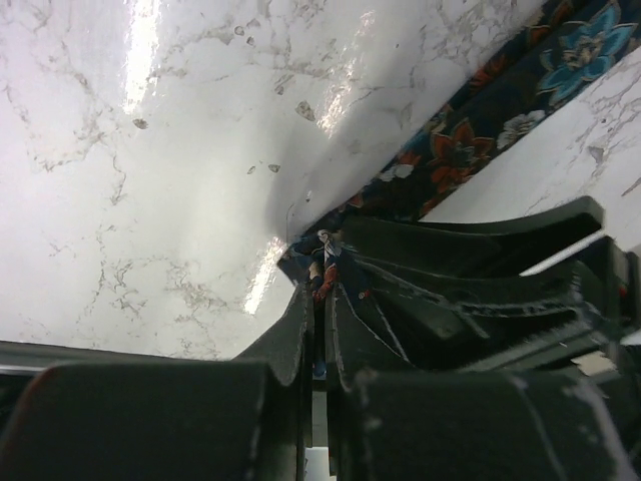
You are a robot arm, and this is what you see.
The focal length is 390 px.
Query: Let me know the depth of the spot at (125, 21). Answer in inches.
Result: Its depth is about 5.8 inches.
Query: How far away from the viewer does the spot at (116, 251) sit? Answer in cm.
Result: Close to 22.2 centimetres.
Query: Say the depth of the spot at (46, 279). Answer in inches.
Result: The camera is 9.0 inches from the spot at (46, 279).
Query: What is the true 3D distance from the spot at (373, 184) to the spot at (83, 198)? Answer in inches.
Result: Approximately 5.9 inches.
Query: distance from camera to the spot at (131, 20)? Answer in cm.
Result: Maybe 14.8 centimetres.
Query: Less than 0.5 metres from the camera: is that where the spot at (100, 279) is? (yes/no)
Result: yes
